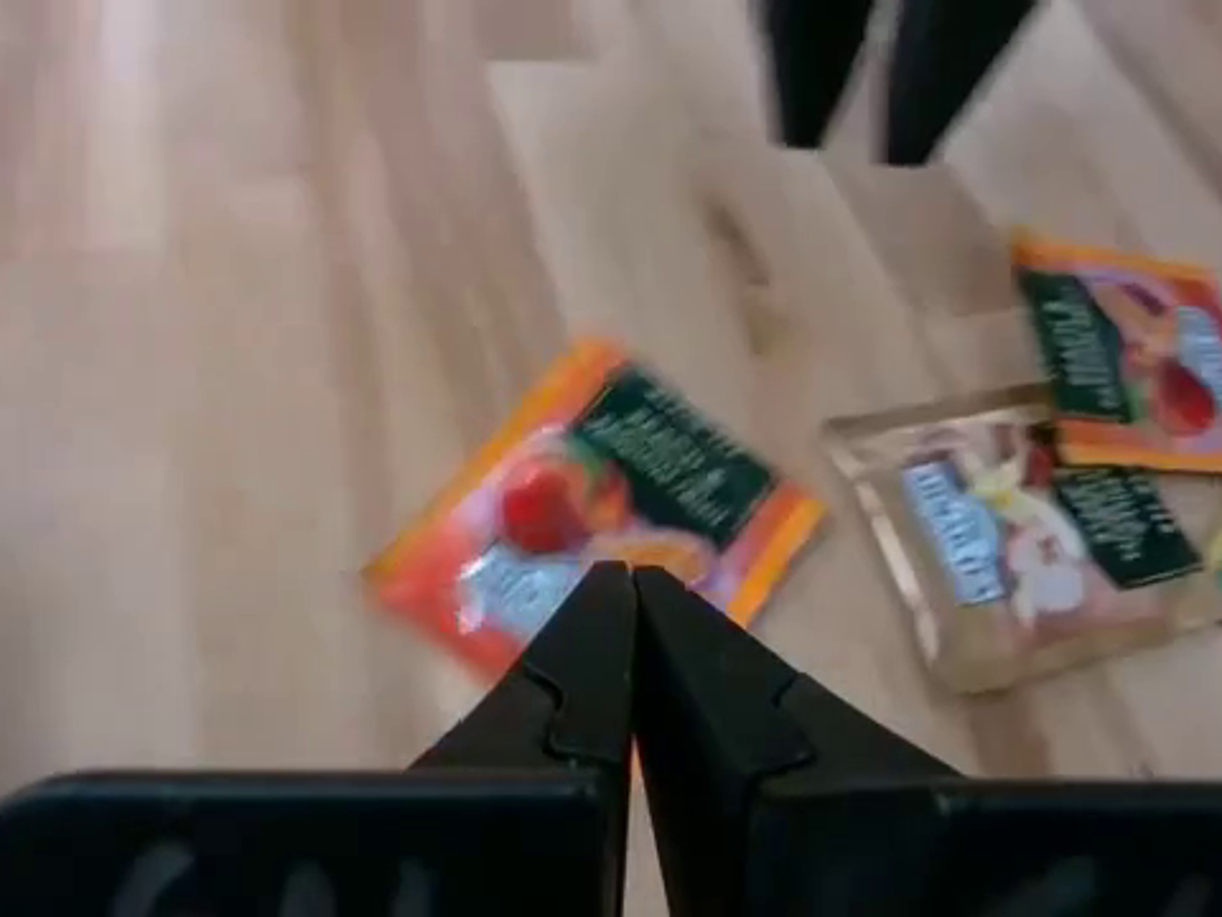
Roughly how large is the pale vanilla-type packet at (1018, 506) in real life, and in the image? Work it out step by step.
True size ≈ 6.4 cm
Opposite edges: (968, 397), (1088, 659)
Apparent size = √((1088 - 968)² + (659 - 397)²) = 288 px
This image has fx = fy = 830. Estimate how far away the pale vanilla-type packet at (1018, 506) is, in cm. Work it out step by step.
Distance = focal length · true size / apparent size = 830 · 6.4 / 288 = 18.4 cm
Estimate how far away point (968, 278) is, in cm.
22.1
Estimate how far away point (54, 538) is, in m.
0.150
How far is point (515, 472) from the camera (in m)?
0.168
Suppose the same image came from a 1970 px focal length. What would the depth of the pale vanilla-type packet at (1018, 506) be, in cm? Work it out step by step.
Distance = focal length · true size / apparent size = 1970 · 6.4 / 288 = 43.8 cm
